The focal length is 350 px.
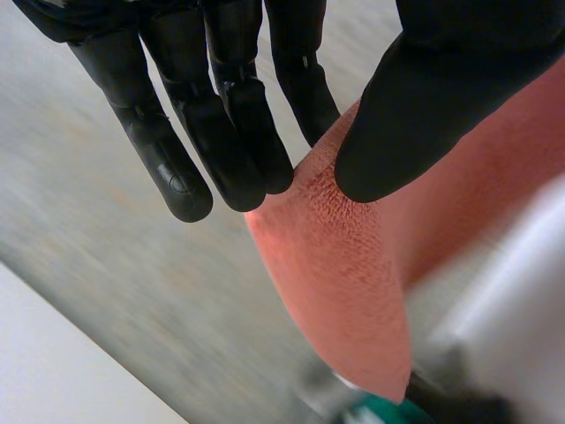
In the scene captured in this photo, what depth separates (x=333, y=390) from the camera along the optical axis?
0.42 metres

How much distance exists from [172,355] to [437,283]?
0.47 m

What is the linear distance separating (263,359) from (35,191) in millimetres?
505

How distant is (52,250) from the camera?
2.005 feet

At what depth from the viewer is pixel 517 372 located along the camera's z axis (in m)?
0.39

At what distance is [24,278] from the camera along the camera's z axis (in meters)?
0.60

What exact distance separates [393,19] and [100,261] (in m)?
0.69

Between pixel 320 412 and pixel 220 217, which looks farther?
pixel 220 217

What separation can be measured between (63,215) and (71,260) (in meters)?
0.08

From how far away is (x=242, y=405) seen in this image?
1.932 feet

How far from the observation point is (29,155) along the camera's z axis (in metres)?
0.62

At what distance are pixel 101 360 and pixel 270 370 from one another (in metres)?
0.28

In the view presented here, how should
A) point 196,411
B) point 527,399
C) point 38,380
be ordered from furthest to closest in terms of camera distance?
point 196,411
point 38,380
point 527,399

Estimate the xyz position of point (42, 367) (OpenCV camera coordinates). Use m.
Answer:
(-0.360, 0.227, 0.513)

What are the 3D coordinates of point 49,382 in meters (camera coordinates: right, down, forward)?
(-0.340, 0.245, 0.500)

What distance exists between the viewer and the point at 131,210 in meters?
0.61

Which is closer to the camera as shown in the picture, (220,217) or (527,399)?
(527,399)

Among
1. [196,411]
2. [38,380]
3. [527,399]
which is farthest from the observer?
[196,411]

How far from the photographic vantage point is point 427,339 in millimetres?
588

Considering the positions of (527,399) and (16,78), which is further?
(16,78)

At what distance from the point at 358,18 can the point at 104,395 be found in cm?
76.3

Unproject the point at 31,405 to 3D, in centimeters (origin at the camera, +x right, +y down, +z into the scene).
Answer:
(-34.8, 26.4, 47.6)

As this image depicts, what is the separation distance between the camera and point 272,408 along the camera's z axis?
1.927ft
